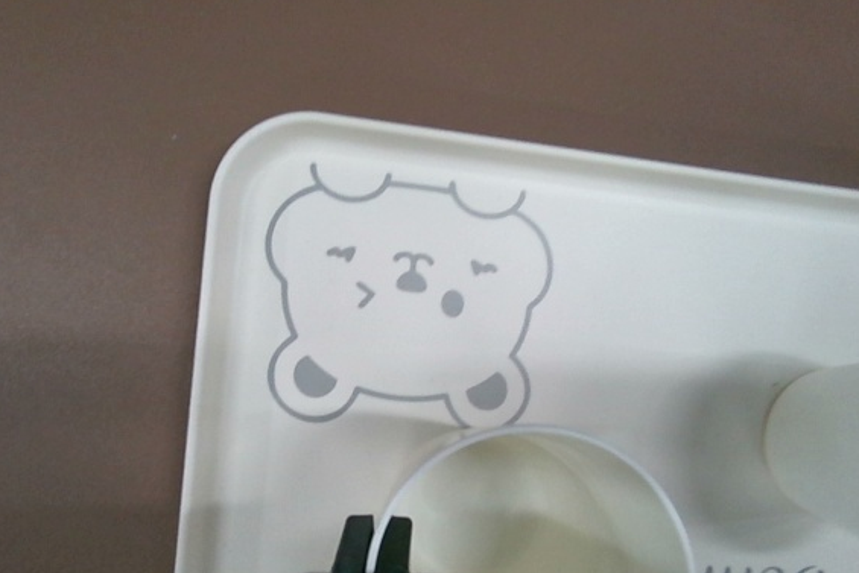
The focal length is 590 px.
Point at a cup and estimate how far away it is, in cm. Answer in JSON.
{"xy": [829, 433], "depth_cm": 19.3}
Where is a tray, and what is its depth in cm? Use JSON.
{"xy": [627, 301], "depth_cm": 22.0}
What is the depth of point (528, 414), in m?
0.215
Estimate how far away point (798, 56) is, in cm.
23.5
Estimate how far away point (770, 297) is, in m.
0.228
